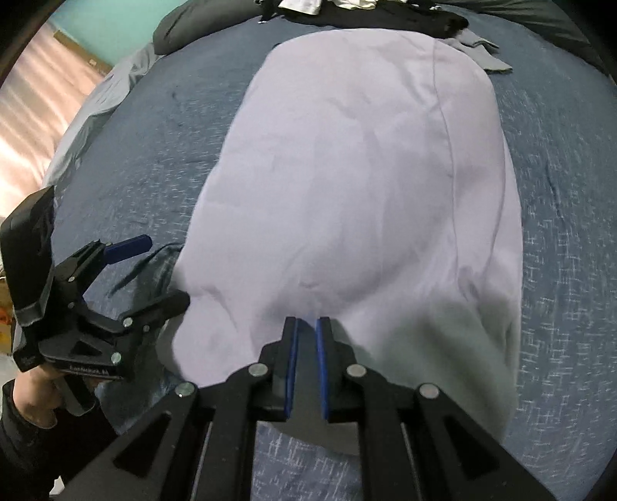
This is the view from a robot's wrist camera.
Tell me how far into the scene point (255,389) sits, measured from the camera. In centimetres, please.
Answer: 7.1 centimetres
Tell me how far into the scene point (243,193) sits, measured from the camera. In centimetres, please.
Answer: 14.8 centimetres
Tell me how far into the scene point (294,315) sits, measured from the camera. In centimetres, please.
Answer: 12.4 centimetres
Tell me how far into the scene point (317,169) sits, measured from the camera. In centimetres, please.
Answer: 13.5 centimetres
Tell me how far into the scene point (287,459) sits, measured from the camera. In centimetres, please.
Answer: 12.9 centimetres
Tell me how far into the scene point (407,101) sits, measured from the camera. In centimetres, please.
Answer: 12.6 centimetres
